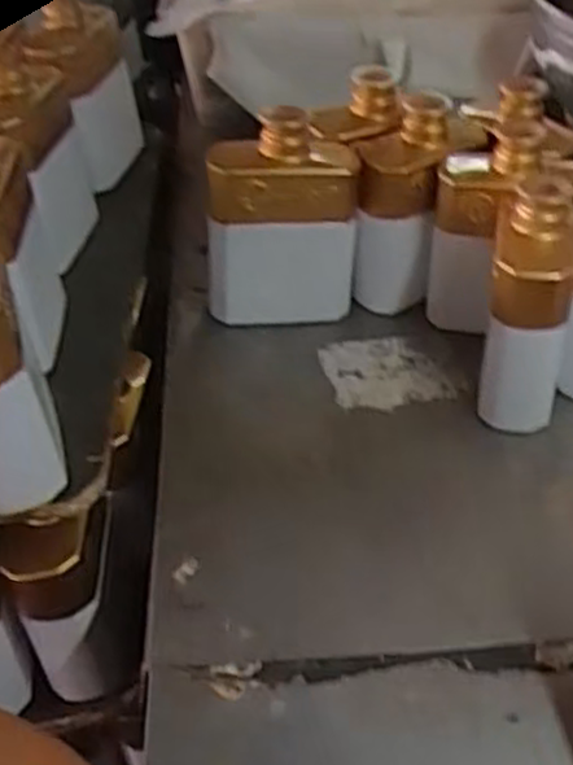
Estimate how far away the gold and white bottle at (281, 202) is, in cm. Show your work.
Edge pixels: (281, 105), (281, 324)
Actual size: about 18.3 cm
Apparent size = 324 - 105 = 219 px
Focal length: about 930 px
Depth = focal length * actual size / apparent size = 930 * 18.3 / 219 = 77.7 cm
